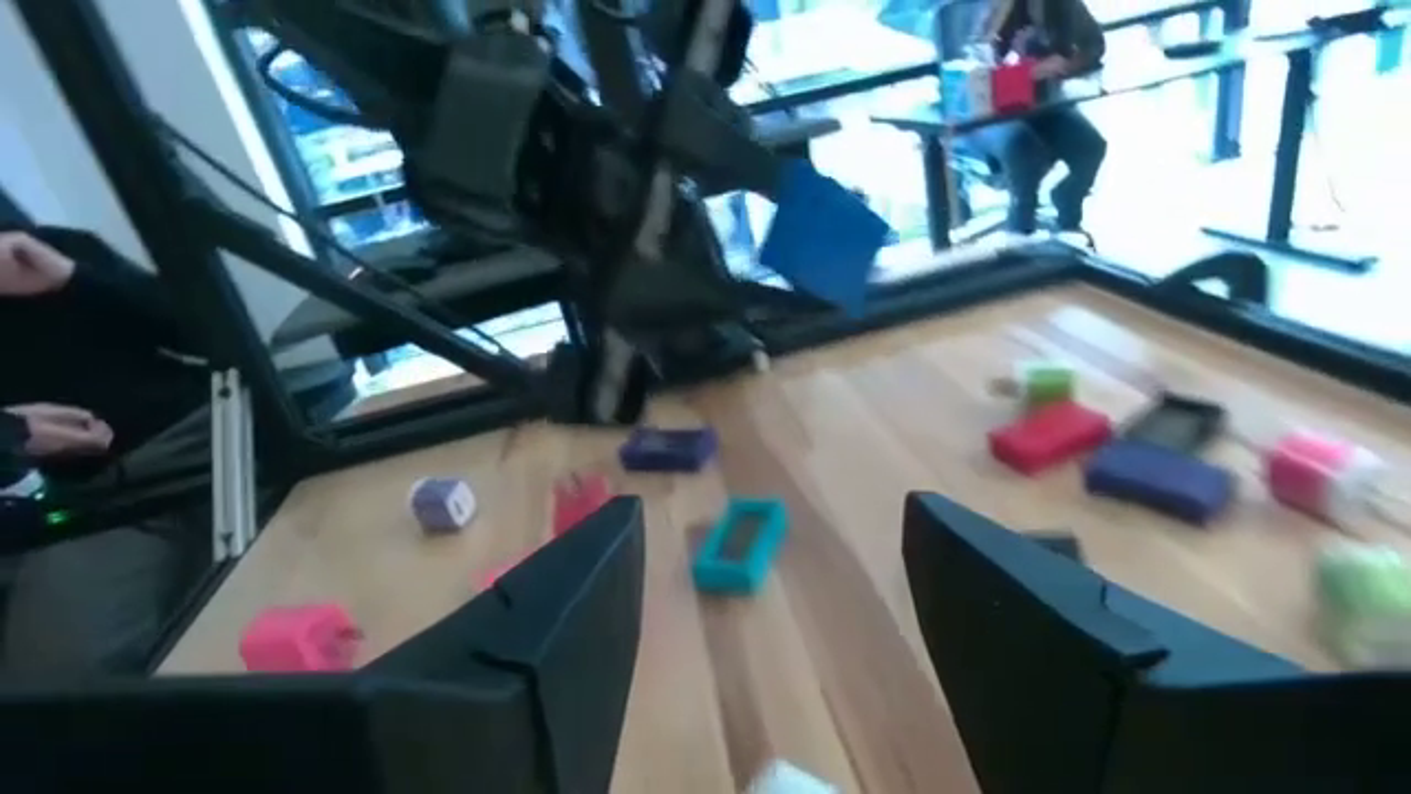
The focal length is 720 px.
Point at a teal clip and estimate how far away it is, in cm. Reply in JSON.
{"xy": [739, 548], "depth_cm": 38.5}
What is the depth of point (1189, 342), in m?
0.510
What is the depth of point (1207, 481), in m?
0.347
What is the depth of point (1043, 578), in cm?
7.6
